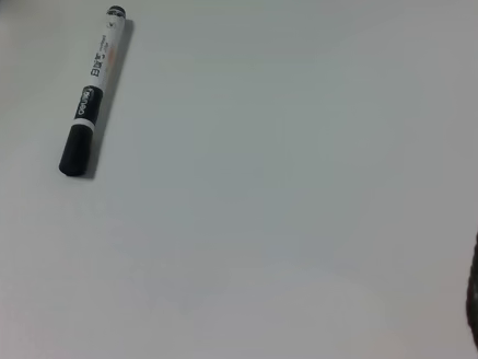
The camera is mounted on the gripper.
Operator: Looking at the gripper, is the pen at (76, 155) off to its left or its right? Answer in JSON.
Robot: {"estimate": "left"}
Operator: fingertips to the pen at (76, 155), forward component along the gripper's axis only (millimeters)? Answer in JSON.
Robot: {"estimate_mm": 270}
